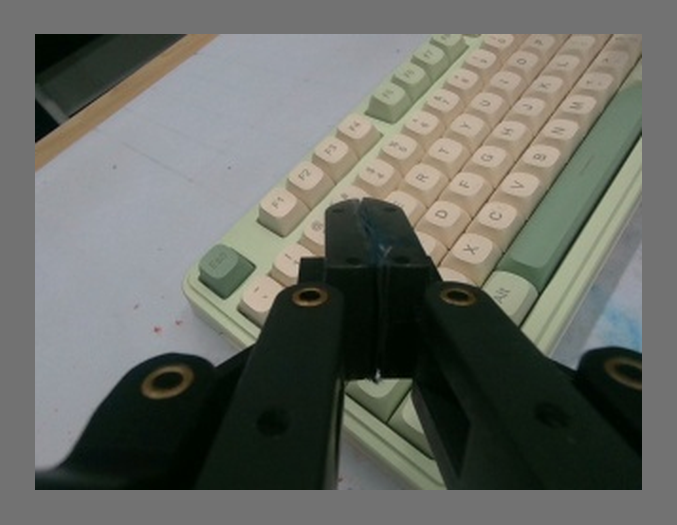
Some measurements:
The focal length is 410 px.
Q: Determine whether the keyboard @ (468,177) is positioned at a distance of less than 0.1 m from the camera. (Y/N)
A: N
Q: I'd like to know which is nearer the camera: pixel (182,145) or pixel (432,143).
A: pixel (432,143)
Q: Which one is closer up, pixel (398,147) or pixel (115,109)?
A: pixel (398,147)
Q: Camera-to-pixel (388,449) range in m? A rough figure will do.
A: approx. 0.13 m
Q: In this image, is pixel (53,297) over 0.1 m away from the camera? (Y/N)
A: Y
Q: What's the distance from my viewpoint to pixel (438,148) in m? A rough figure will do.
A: approx. 0.19 m
